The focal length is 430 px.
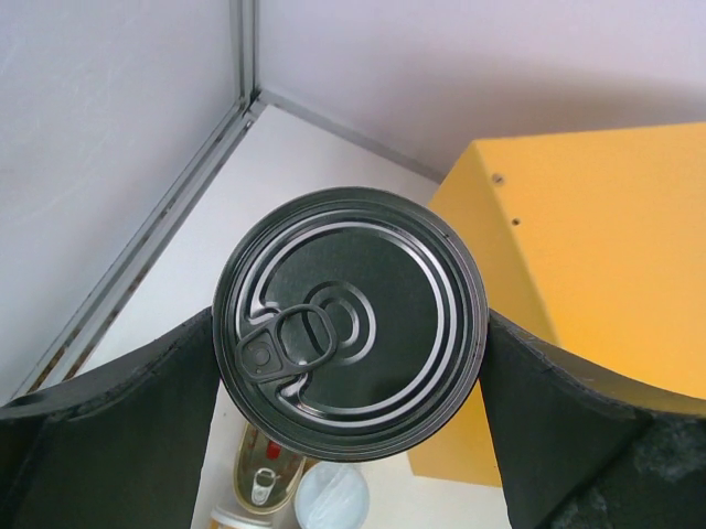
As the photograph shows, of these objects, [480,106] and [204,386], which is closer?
[204,386]

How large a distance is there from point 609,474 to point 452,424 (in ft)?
1.193

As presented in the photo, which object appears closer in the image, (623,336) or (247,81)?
(623,336)

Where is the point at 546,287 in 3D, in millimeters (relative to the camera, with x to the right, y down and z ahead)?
(119, 14, 268)

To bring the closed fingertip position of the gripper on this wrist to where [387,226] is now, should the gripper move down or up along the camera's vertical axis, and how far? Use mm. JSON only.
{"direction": "up", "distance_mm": 30}

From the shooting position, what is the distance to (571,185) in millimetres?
306

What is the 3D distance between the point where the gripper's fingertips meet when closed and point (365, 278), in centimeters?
2.4

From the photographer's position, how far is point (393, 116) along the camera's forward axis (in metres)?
0.683

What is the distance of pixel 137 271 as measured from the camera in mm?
579

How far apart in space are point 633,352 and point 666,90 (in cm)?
39.2

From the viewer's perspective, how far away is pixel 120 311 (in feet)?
1.783

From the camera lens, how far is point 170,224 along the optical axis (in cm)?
61.8

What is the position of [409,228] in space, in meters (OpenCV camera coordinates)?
(0.016, -0.011, 0.128)

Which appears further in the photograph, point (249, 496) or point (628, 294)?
point (249, 496)

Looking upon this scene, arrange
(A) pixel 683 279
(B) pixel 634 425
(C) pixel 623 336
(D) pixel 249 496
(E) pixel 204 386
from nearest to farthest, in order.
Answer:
1. (B) pixel 634 425
2. (E) pixel 204 386
3. (C) pixel 623 336
4. (A) pixel 683 279
5. (D) pixel 249 496

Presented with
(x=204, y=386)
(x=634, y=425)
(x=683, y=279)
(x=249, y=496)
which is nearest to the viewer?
(x=634, y=425)

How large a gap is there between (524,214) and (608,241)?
0.063 meters

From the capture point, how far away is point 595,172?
0.316m

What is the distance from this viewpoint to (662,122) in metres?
0.524

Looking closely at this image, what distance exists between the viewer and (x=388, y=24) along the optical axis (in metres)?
0.559

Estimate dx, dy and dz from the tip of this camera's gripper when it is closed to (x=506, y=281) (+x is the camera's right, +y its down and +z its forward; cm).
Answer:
(10.5, -0.7, 14.3)

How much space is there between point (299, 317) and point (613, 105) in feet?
1.855

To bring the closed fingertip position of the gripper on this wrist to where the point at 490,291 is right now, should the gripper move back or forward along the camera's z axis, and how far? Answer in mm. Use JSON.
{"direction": "forward", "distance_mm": 163}

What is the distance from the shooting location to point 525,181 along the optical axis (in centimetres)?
29.9

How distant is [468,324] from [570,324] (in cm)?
16.7

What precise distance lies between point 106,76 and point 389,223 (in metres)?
0.439

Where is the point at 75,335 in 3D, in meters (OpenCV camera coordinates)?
(-0.363, 0.091, 0.549)
